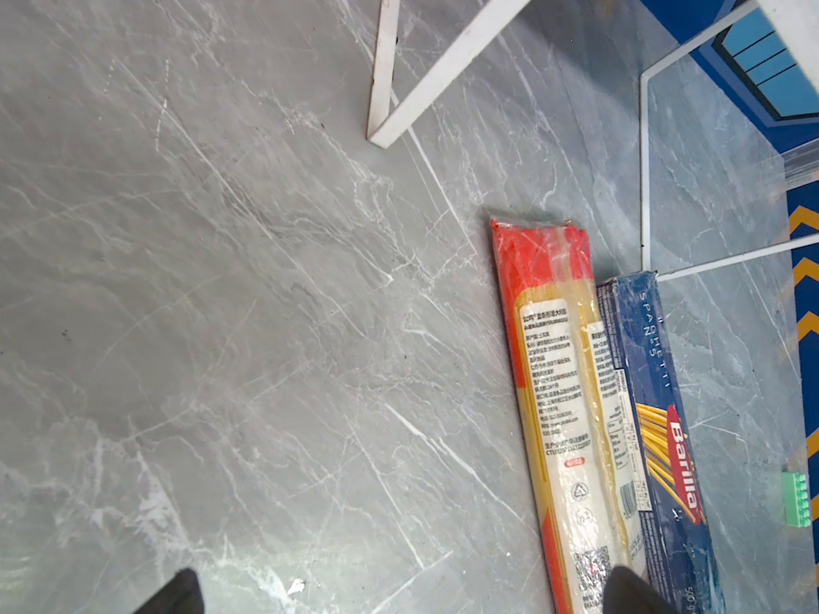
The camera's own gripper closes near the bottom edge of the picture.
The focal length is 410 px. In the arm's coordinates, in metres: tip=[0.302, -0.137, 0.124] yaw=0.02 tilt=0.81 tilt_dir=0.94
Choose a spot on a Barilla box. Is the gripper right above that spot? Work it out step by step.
Barilla box: at (684, 570)
Spot straight below the gripper: (268, 510)
Offset right in the picture ≈ 0.284 m
Offset up in the picture ≈ -0.061 m
Picture right, in the arm's axes = (cos(yaw), sin(yaw)) = (cos(0.02), sin(0.02)) = (1.000, 0.020)
Picture up, in the arm's axes = (-sin(yaw), cos(yaw)) = (-0.020, 1.000)
Move = offset right * picture right + offset up * picture up = 0.284 * (1.000, 0.020) + (-0.061) * (-0.020, 1.000) = (0.285, -0.055) m
Goal = tip + move = (0.302, -0.137) + (0.285, -0.055) = (0.587, -0.192) m
Length of the move = sqrt(0.285^2 + (-0.055)^2) = 0.290 m
Lined up (within 0.02 m)? 0.290 >= 0.02, so no
